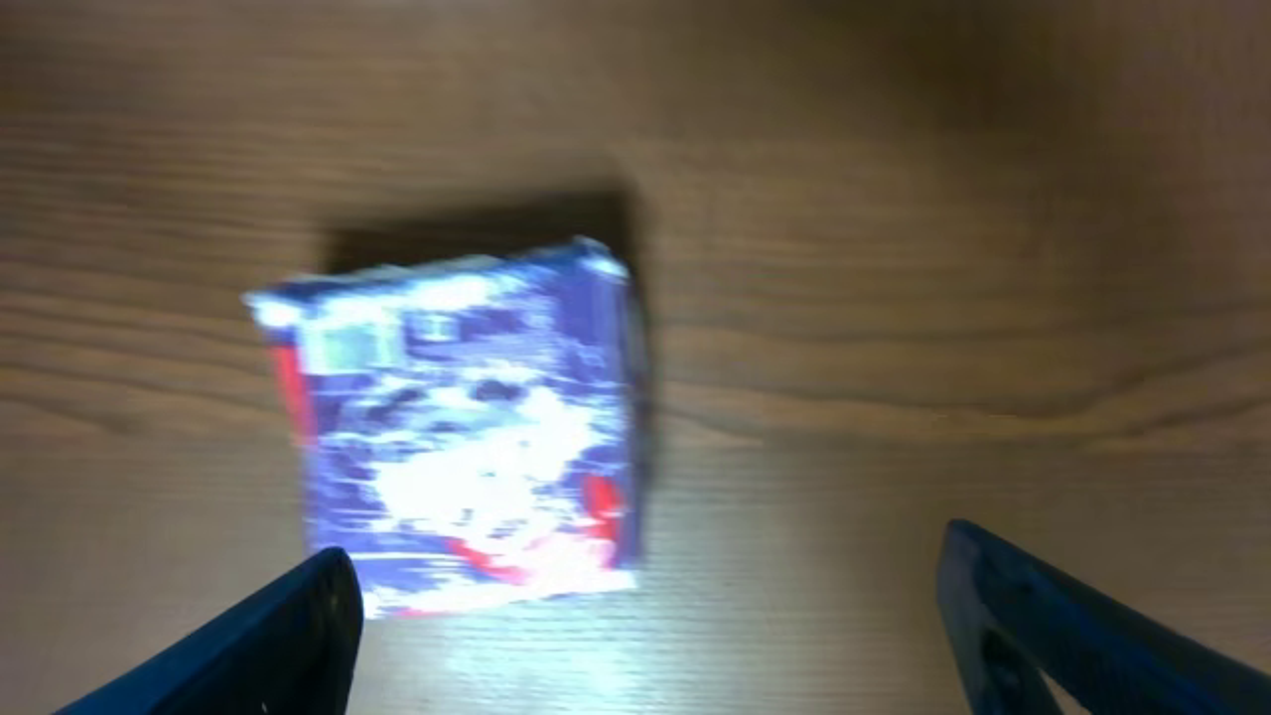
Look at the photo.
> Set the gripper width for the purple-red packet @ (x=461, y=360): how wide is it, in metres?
The span of the purple-red packet @ (x=461, y=360) from edge to edge is 0.115 m.
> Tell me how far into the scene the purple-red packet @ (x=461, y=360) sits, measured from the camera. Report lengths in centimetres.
The purple-red packet @ (x=461, y=360) appears at a camera distance of 21.6 cm.
